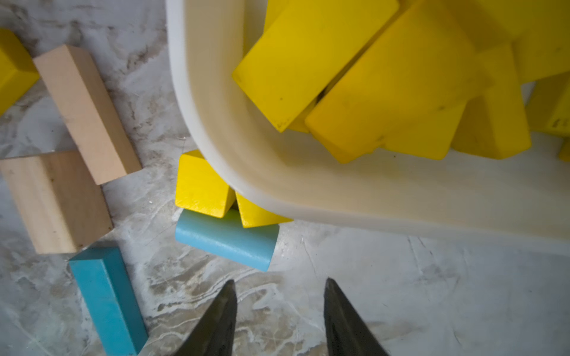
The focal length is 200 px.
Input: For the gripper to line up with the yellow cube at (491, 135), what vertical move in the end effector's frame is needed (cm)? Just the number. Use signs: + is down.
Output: -6.2
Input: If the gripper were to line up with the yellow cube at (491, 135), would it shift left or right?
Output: right
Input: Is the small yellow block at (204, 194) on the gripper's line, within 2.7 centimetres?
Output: Nope.
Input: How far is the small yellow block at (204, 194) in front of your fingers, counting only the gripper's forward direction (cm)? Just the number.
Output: 3.4
